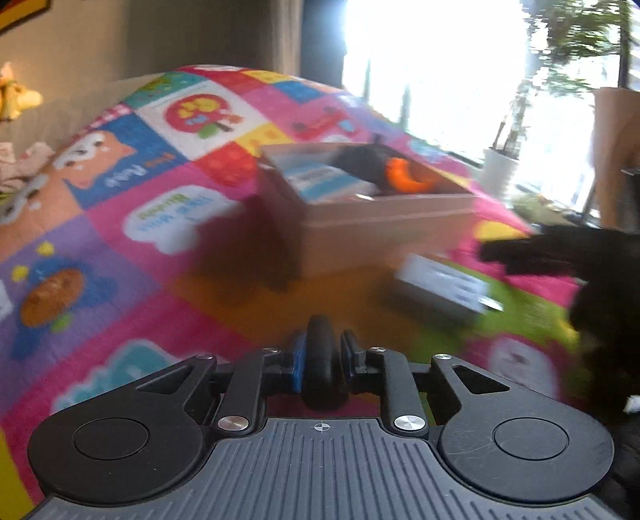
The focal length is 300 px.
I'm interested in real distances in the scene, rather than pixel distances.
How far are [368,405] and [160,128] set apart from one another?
0.519 metres

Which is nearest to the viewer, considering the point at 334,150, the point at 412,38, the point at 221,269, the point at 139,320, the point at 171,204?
the point at 139,320

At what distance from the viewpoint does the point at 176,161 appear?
40.4cm

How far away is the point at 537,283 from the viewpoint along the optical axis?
0.272 meters

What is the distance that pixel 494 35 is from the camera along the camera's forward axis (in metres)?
1.628

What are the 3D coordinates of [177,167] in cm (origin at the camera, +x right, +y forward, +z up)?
(-21.6, 39.9, 14.7)

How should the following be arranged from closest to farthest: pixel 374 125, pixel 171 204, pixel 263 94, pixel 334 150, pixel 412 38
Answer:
pixel 171 204, pixel 334 150, pixel 263 94, pixel 374 125, pixel 412 38

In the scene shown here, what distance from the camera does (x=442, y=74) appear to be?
2.255 metres

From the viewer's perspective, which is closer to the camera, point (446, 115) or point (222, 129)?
point (222, 129)

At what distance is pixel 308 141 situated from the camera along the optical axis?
545mm

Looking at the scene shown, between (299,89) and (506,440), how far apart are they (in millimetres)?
718

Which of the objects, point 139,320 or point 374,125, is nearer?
point 139,320

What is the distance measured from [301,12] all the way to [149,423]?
4.237 ft

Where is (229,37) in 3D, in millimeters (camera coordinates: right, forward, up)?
(-420, 1044, 1051)

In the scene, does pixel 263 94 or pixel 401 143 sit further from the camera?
pixel 401 143

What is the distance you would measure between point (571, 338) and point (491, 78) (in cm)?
267.5

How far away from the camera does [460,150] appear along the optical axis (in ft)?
8.016

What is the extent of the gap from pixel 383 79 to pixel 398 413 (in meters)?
3.496

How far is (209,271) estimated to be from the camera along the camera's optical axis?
0.822 ft

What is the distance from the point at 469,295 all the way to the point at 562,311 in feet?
0.423

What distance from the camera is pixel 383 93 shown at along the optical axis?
2.868 metres

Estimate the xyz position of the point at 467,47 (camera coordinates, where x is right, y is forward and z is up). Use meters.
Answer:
(1.315, 1.907, 1.941)

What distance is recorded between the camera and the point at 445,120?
247.7 centimetres
